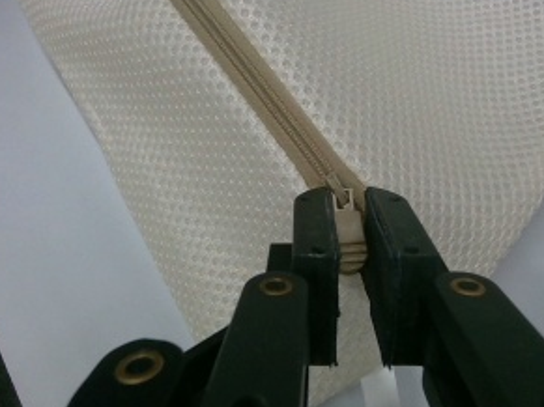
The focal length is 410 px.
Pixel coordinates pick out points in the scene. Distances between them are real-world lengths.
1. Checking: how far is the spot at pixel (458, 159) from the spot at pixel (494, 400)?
Roughly 9.4 cm.
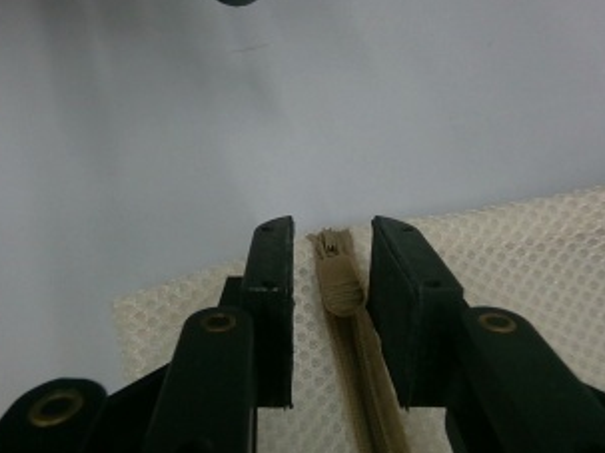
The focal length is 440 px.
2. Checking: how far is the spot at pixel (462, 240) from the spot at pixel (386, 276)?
Roughly 4.7 cm.
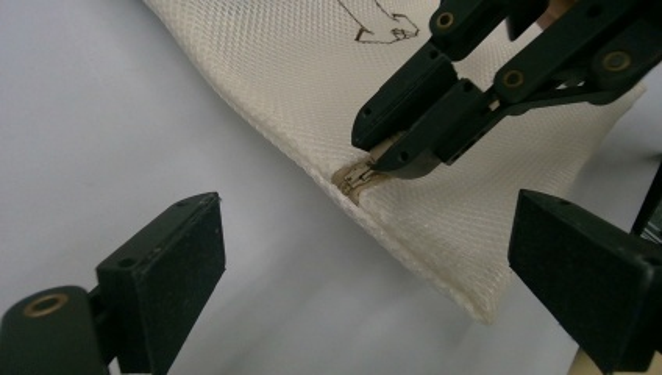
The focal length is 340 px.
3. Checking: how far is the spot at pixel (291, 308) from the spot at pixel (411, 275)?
Roughly 5.8 cm.
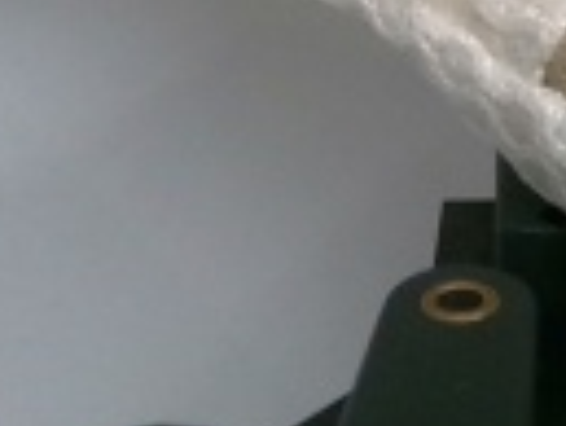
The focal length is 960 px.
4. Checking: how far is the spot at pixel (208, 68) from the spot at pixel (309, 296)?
Roughly 3.5 cm.
